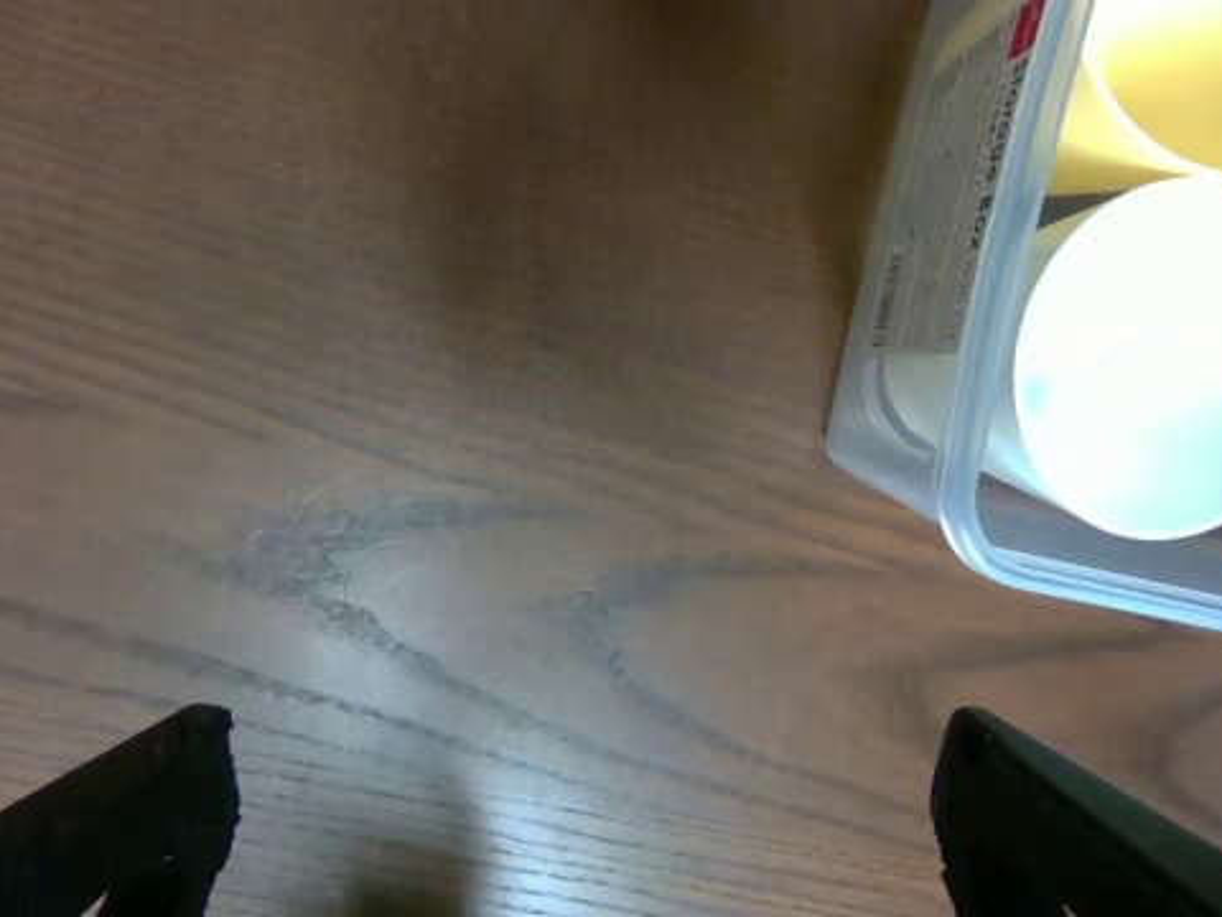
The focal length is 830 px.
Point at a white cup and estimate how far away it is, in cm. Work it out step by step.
Location: (1169, 378)
Edges: (1126, 537), (1220, 182)
Size in the image = sqrt((1220 - 1126)^2 + (537 - 182)^2) = 367 px
Actual size ≈ 7.6 cm
Distance = focal length * actual size / size in the image = 830 * 7.6 / 367 = 17.2 cm
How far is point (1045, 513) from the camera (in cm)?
19.2
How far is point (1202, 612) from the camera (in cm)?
17.6
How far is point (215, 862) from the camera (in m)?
0.092
